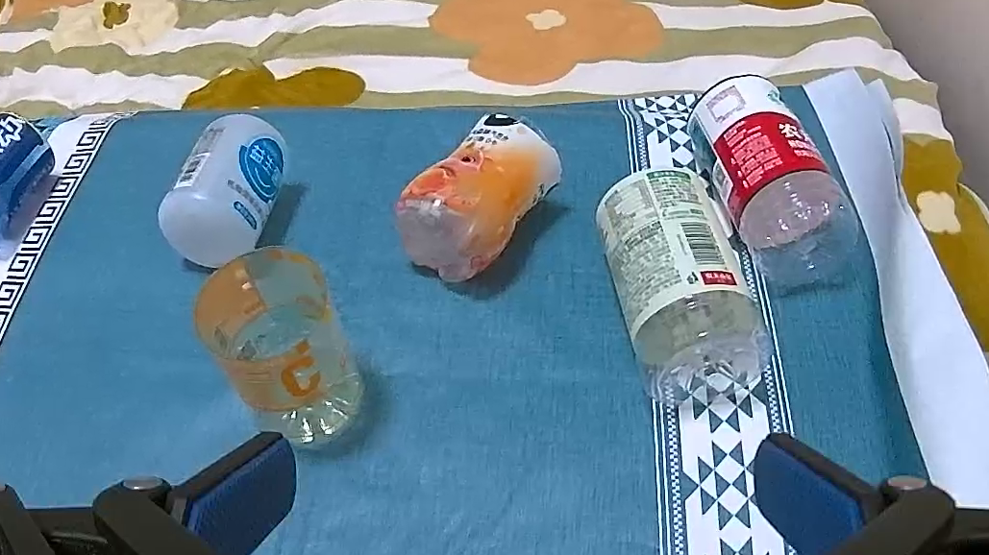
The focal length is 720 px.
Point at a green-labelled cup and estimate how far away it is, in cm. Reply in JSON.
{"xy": [682, 276], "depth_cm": 30.9}
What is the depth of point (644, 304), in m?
0.32
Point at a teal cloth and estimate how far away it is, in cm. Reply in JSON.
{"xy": [490, 429], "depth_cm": 33.0}
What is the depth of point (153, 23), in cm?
93.9
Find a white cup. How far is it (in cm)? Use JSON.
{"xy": [226, 189], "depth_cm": 35.9}
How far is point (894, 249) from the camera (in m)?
0.34
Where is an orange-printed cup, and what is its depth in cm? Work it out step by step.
Location: (481, 199)
Endpoints: (411, 262), (540, 134)
Apparent span = √((540 − 411)² + (262 − 134)²) = 182 px
True span ≈ 9.6 cm
Depth = focal length × true span / apparent span = 720 × 9.6 / 182 = 38.0 cm
